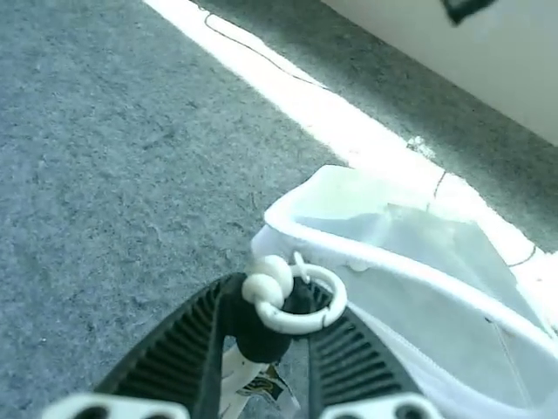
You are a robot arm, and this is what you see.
### Estimate how far from the lens point <36, 107> is. Report lengths in centimeters.
32 cm, roughly.

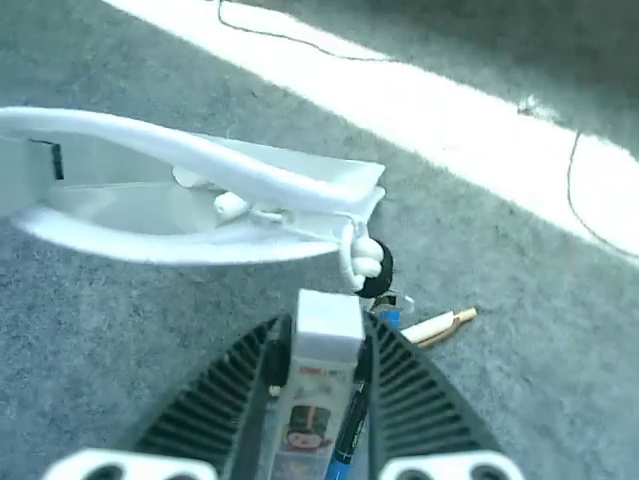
### Estimate how far from the lens the white eraser at <322, 349> is. Report lengths in centimeters.
12 cm, roughly.

